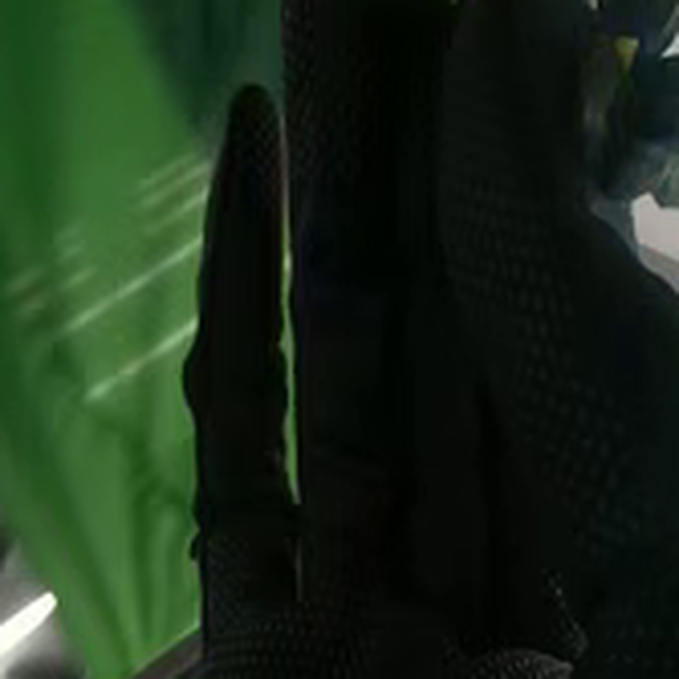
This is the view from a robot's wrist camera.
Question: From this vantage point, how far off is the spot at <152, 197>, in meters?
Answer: Depth: 1.260 meters.

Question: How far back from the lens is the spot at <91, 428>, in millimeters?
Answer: Looks like 1306 millimeters.

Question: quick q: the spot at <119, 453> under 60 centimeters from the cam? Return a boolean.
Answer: False

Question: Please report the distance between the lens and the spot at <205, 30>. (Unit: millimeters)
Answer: 809 millimeters from the camera.

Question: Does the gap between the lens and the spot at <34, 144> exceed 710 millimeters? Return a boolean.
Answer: True

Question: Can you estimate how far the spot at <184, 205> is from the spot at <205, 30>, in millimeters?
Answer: Roughly 517 millimeters in a straight line.

